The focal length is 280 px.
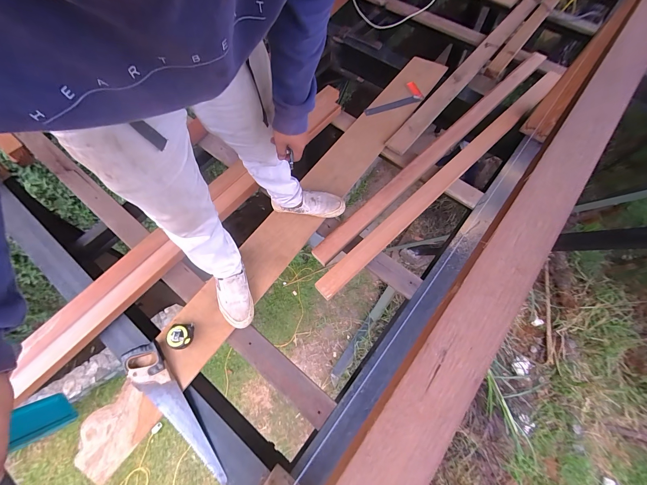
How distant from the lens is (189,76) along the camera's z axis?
0.279 meters

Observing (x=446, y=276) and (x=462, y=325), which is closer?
(x=462, y=325)

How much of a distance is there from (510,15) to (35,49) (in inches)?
93.41

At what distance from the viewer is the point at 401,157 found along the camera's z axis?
4.003 feet

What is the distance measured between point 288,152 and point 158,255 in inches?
27.17

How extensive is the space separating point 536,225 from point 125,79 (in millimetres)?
498

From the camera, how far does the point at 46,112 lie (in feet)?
0.779

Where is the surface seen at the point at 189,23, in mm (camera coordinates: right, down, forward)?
(-107, -174, 224)

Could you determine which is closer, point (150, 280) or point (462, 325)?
point (462, 325)

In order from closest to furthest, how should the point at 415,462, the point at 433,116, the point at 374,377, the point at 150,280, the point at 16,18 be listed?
the point at 16,18 < the point at 415,462 < the point at 374,377 < the point at 150,280 < the point at 433,116

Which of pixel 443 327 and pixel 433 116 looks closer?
pixel 443 327

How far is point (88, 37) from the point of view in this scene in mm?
202

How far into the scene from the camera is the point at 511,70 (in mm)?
1470

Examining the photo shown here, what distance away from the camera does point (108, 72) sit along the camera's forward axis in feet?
0.784

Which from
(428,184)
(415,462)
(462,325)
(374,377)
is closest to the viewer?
(415,462)

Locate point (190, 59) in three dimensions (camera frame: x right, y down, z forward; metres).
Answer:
(-0.122, -0.168, 0.258)

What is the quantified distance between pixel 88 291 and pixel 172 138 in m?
0.778

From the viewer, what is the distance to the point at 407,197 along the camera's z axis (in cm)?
114.8

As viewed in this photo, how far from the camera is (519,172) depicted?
121.9cm

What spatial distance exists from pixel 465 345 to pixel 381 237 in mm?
770

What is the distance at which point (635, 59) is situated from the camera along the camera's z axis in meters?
0.511

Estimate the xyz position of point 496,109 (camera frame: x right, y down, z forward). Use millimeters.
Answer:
(829, -634, 1346)

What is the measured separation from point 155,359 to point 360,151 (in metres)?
1.097
